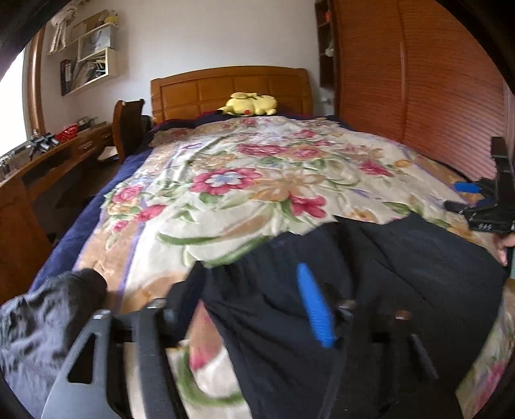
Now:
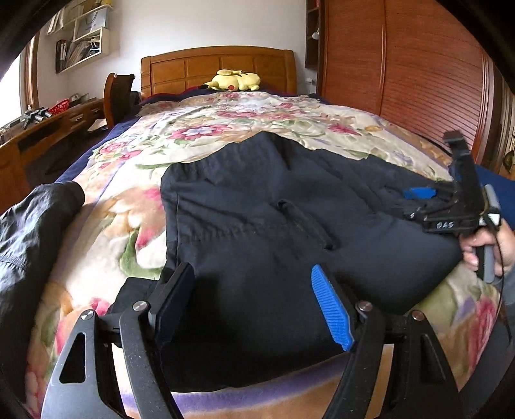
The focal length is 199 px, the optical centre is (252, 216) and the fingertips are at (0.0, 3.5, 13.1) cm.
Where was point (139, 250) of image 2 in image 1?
[198, 375]
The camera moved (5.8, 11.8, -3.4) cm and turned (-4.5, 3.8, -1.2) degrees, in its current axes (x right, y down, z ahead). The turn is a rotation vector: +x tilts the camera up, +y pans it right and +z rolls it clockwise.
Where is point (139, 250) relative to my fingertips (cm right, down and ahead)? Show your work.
In image 1: (198, 375)
Lens distortion: too large to triangulate
Estimated depth ≈ 19.9 cm
Right of the camera ≈ -12.9 cm
Down from the camera ≈ 3.8 cm
From the fingertips = (right, down, depth) - fingertips = (-12.9, 3.8, 19.9) - (0.0, 3.5, 13.1) = (-12.9, 0.3, 6.8) cm
Between the fingers? no
